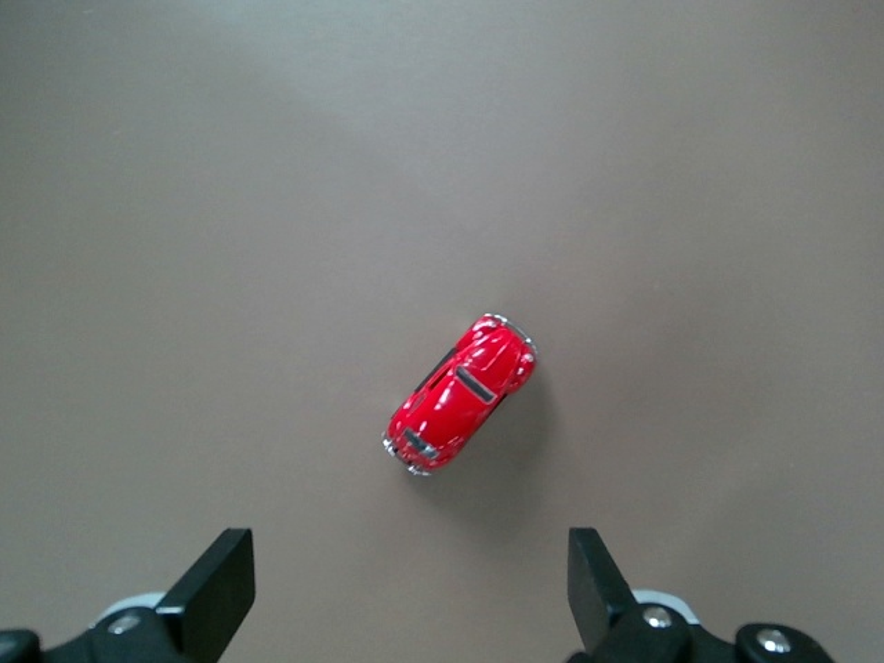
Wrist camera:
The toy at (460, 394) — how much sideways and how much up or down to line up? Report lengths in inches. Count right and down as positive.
+0.7, -0.8
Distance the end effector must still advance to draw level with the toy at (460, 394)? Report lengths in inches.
5.0
